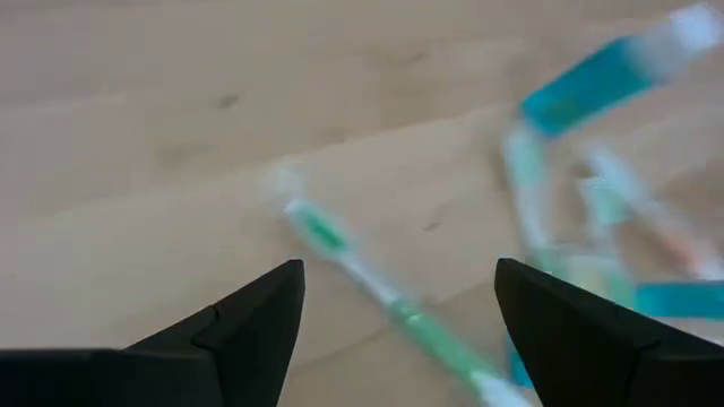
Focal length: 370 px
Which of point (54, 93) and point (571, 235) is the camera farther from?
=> I think point (571, 235).
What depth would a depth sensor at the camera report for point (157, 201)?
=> 0.152 metres.
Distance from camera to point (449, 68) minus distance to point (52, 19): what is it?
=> by 0.070 metres
